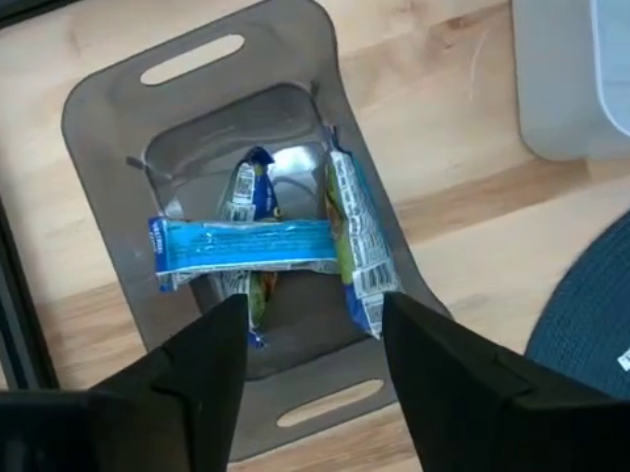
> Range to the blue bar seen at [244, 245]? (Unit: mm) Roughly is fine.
243 millimetres
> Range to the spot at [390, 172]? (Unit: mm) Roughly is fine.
285 millimetres
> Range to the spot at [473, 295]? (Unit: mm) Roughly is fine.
286 millimetres
